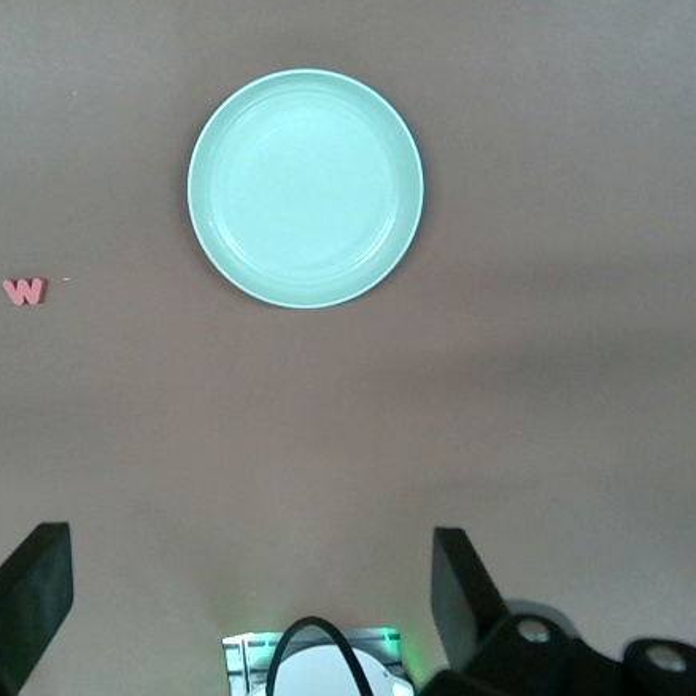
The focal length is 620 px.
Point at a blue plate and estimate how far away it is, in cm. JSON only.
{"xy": [305, 183], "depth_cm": 53.7}
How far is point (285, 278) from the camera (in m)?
0.557
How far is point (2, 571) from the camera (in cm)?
12.5
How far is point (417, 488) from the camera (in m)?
0.630
